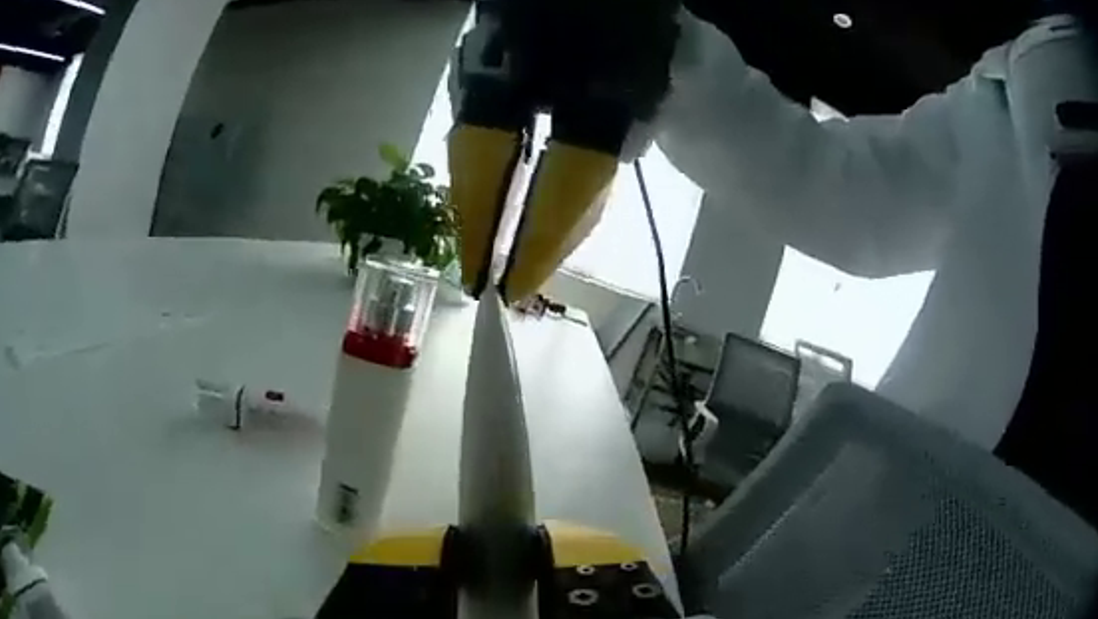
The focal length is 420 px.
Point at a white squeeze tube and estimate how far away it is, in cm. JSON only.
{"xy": [496, 422], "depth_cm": 11.3}
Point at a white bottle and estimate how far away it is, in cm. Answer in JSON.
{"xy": [363, 403], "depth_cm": 19.7}
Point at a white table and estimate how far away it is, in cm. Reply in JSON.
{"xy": [156, 452], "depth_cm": 20.5}
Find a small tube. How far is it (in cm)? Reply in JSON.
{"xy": [245, 397], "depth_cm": 27.7}
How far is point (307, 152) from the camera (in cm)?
252.4
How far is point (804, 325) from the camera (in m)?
2.18
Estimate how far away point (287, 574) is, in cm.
17.2
